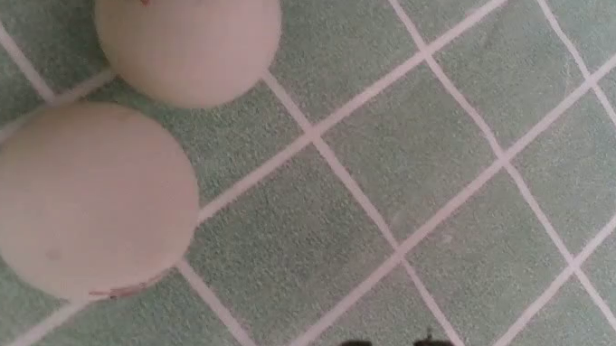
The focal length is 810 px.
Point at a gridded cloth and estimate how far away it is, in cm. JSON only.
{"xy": [581, 159], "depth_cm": 25.3}
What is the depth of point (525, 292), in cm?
23.3
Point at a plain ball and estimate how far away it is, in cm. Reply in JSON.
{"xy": [186, 14], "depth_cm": 16.5}
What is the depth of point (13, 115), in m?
0.177
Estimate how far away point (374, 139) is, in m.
0.219
